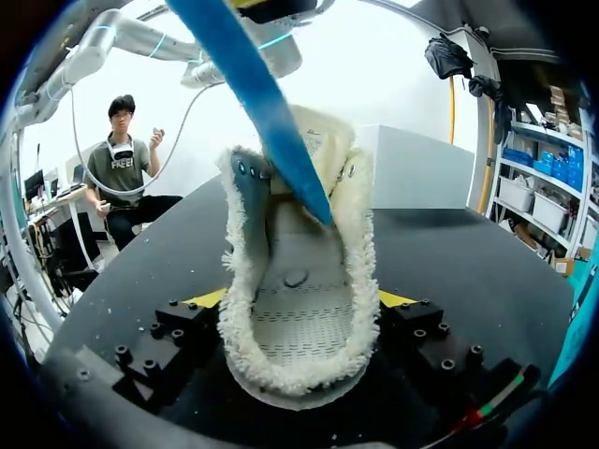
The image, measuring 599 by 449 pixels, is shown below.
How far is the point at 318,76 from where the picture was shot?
1211mm

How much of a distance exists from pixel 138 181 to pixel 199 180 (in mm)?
584

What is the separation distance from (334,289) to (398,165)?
10.16 inches

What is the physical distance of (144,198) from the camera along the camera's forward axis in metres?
1.003

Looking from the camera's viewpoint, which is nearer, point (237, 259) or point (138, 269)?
point (237, 259)

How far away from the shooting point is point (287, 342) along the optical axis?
88mm

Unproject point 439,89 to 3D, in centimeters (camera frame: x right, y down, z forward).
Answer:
(127.6, -124.2, 116.6)

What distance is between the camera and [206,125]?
4.242ft

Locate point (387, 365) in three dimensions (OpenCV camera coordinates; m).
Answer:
(0.047, 0.078, 0.080)

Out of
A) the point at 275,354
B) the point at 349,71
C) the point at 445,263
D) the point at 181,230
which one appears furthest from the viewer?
the point at 349,71

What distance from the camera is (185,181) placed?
1.455m

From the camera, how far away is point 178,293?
12.6 centimetres

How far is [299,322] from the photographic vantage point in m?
0.102

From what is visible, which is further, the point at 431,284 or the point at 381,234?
the point at 381,234

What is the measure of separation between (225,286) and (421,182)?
0.354 meters

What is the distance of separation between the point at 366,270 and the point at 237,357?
0.201 ft

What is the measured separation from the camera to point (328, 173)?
16.3cm

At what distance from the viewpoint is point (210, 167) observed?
143.7 cm

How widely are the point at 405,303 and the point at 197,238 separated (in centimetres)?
21.9

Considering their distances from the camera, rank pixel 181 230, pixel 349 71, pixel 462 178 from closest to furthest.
pixel 181 230, pixel 462 178, pixel 349 71

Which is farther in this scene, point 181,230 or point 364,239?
point 181,230

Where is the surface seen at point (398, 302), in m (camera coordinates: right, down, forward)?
(0.050, 0.041, 0.088)

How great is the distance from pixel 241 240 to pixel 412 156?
0.320 m
